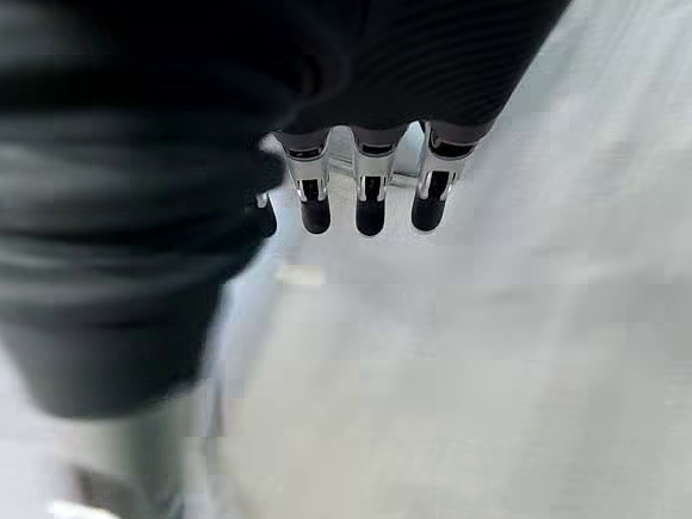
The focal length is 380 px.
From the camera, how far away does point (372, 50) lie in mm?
70

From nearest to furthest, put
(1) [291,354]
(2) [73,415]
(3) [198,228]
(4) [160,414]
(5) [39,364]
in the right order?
(3) [198,228]
(5) [39,364]
(2) [73,415]
(4) [160,414]
(1) [291,354]

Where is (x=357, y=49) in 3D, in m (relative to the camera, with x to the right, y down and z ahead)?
(0.002, -0.037, 0.069)

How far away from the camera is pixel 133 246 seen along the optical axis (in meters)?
0.07

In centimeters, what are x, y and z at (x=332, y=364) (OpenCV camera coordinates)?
(-3.5, 26.1, 91.6)

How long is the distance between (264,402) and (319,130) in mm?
1056

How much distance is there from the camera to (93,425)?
0.460 ft

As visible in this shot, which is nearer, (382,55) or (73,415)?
(382,55)

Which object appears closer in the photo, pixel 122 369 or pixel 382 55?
pixel 382 55

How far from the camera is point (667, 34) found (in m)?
0.68

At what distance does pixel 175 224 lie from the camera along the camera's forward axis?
69 mm

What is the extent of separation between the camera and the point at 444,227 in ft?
2.72

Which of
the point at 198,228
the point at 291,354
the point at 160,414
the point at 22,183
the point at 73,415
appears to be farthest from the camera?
the point at 291,354

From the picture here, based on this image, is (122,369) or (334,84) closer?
(334,84)

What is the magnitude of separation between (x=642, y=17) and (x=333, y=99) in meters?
0.93

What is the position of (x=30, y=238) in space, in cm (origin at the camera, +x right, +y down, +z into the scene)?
(-5.5, -0.4, 6.5)

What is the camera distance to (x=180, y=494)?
0.23m

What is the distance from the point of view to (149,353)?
0.362 feet

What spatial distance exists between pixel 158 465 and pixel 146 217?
0.18 m

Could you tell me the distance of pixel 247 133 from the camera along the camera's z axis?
0.07 m

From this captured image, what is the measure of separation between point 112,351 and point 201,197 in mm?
65

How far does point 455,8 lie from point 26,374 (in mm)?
136
